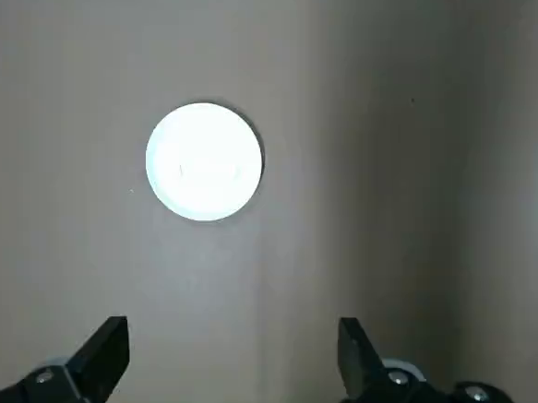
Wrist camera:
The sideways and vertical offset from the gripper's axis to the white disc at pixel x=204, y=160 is 0.08 m to the left and 0.07 m up.
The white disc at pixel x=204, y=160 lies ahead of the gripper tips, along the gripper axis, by 0.43 m.
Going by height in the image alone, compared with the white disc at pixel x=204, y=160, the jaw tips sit lower.
